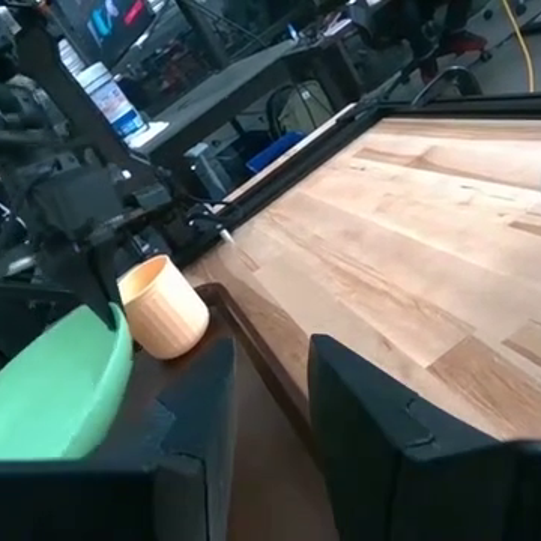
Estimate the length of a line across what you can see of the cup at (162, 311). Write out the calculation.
True size ≈ 11.8 cm
Endpoints: (130, 269), (190, 349)
Apparent size = √((190 - 130)² + (349 - 269)²) = 100 px
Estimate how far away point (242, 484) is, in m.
0.339
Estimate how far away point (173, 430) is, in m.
0.064
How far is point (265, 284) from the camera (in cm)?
56.0
